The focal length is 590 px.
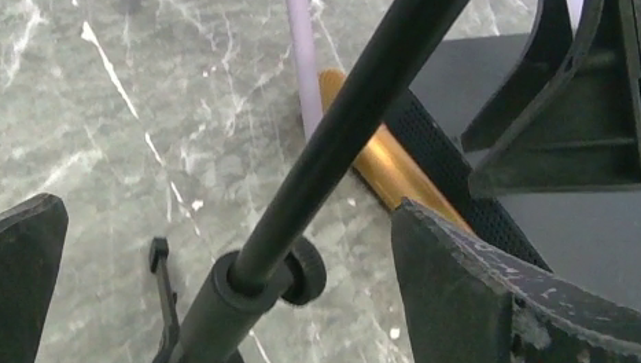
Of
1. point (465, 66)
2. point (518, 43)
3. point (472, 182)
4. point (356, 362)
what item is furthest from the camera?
point (518, 43)

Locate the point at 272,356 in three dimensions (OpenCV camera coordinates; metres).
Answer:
(-0.027, 0.095, 0.328)

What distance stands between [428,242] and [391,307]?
0.880 feet

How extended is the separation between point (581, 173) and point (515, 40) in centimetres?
30.5

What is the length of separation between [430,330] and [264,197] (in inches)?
10.93

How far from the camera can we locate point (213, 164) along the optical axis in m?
0.393

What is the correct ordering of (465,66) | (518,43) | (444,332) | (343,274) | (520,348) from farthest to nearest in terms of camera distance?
(518,43), (465,66), (343,274), (444,332), (520,348)

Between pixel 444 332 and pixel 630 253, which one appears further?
pixel 630 253

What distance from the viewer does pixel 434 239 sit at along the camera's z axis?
0.119 meters

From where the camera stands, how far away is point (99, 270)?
1.031 feet

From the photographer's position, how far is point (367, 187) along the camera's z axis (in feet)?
1.439

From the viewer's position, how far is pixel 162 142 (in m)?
0.386

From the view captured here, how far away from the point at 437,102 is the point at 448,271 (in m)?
0.362

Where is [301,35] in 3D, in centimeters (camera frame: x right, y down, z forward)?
(-1.2, -8.8, 35.1)

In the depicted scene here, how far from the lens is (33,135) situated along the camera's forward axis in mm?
346

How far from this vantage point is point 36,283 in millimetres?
124

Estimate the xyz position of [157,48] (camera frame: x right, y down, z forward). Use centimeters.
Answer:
(-12.5, -10.1, 43.7)

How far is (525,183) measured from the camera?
1.030ft

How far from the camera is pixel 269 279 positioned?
15.5 centimetres

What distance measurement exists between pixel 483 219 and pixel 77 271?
0.271 m

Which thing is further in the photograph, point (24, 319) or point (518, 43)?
point (518, 43)

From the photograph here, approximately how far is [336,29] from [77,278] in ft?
1.123
